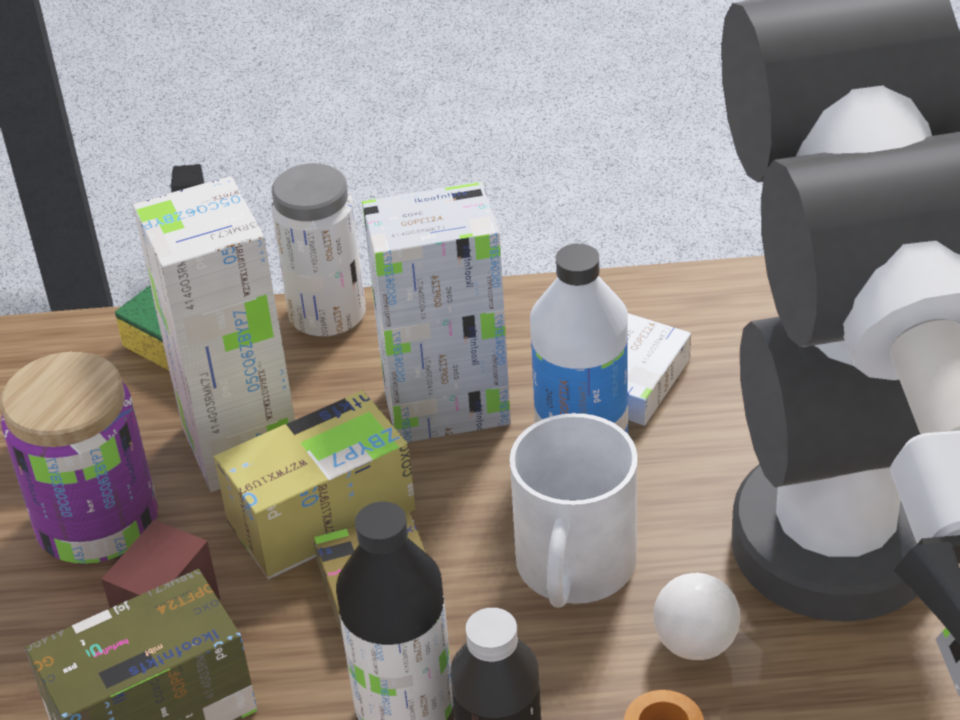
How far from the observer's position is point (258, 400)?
1340 millimetres

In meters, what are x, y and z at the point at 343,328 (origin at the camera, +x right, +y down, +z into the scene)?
(-0.109, -0.025, 1.491)

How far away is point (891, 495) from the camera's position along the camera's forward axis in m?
1.229

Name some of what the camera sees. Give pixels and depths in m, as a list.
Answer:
- bottle [580, 342]: 1.286 m
- jar [318, 249]: 1.432 m

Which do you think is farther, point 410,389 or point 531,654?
point 410,389

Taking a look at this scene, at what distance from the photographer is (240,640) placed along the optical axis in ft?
3.865

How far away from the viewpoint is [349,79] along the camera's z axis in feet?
11.098

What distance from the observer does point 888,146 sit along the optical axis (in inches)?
41.62

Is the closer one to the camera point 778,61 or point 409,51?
point 778,61

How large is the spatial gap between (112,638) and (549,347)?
13.96 inches

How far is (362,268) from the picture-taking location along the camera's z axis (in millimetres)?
2983

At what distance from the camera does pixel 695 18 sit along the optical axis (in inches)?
136.64

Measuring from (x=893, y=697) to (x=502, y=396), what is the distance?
36.4 centimetres

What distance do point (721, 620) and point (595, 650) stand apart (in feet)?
0.308

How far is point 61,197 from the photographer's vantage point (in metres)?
2.759

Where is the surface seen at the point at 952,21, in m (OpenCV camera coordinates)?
(0.273, -0.196, 1.083)

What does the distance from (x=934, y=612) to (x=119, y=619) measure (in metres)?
0.521

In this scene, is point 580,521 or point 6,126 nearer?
point 580,521
